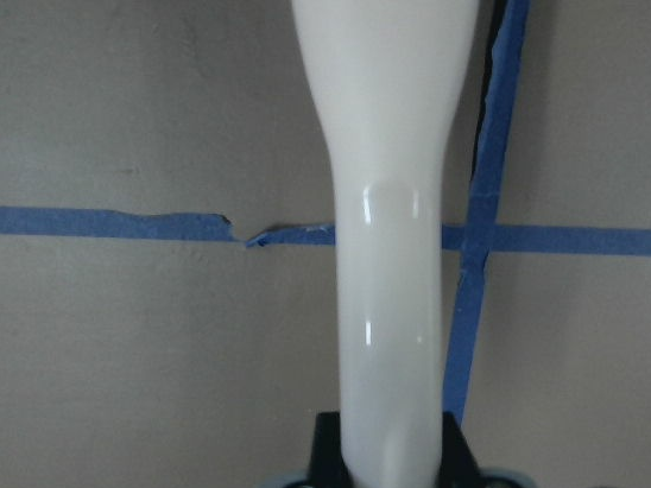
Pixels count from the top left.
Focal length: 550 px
The surface at (560,325) — depth?
0.198 m
Based on this photo, what's the distance between the surface at (400,436) and the surface at (332,255)?
0.084 m
How far is the surface at (400,436) from where the picture was taken?
0.115 m
Tell me the distance from the camera to the surface at (291,156).
0.176 m
How far off is the surface at (248,195) from whoever took this picture?
0.181 m
